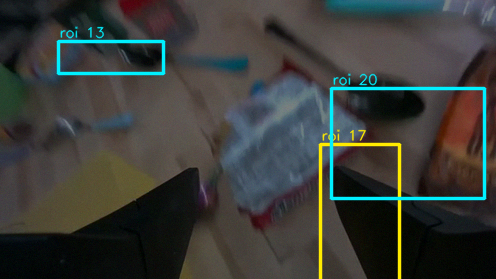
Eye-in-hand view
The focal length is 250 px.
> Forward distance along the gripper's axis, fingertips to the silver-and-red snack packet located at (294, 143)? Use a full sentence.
The fingertips would draw level with the silver-and-red snack packet located at (294, 143) after a forward move of 6.6cm.
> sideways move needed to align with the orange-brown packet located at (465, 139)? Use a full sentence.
For the fingers to line up with the orange-brown packet located at (465, 139), the hand should shift 14.9cm right.
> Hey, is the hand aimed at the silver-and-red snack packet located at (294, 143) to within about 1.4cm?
No.
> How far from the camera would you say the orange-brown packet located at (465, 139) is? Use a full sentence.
The image puts the orange-brown packet located at (465, 139) at a depth of 18.2cm.
